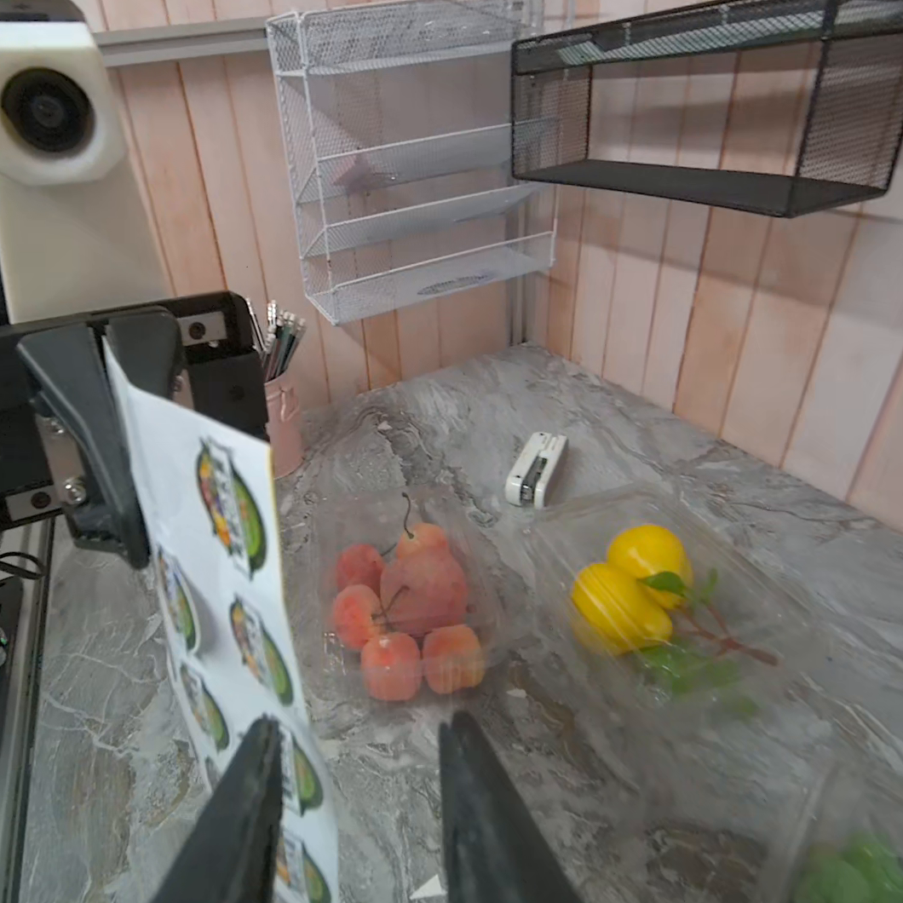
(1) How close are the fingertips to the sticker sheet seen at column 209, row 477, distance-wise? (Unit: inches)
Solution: Estimated at 2.0 inches.
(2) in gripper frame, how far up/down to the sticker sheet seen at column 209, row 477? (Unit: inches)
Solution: You'd move 1.4 inches up.
